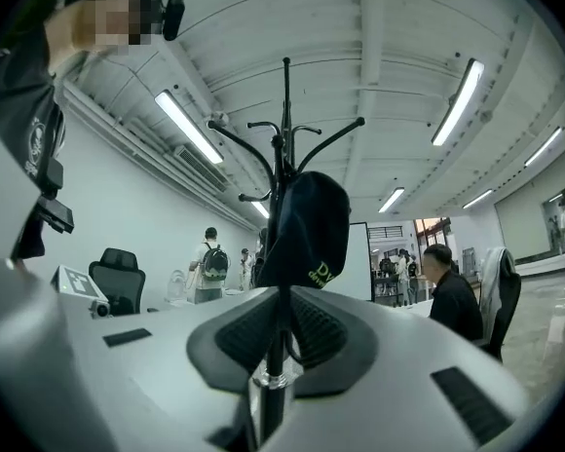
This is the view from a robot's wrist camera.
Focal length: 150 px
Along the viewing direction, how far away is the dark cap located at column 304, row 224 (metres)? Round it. Close to 0.22 m.
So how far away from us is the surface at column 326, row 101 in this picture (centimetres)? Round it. Approximately 137 cm.
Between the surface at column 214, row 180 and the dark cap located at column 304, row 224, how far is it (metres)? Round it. I'd say 3.03 m.
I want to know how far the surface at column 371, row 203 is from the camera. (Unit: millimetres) Depth: 3895 mm.
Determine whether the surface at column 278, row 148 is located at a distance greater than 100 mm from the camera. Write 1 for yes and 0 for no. 1
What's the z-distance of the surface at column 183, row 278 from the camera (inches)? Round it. Looks like 96 in.
